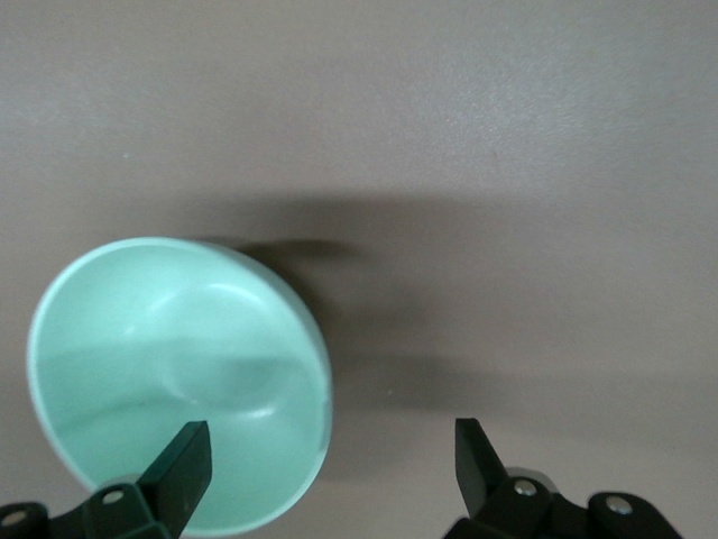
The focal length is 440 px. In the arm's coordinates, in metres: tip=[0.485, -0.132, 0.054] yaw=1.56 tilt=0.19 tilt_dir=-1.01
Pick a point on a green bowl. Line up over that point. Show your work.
Green bowl: at (169, 371)
Going straight down, the gripper lands at: (357, 364)
Error right in the image ~ -0.102 m
Error up in the image ~ -0.008 m
Image right, in the arm's axes = (cos(yaw), sin(yaw)) = (cos(1.56), sin(1.56)) = (0.011, 1.000)
Image up, in the arm's axes = (-sin(yaw), cos(yaw)) = (-1.000, 0.011)
Move = error right * image right + error up * image up = -0.102 * (0.011, 1.000) + (-0.008) * (-1.000, 0.011) = (0.007, -0.102) m
New position = tip + move = (0.485, -0.132) + (0.007, -0.102) = (0.492, -0.234) m
Distance to move = sqrt(0.007**2 + (-0.102)**2) = 0.102 m
Lined up to begin with (within 0.02 m)? 0.102 >= 0.02, so no
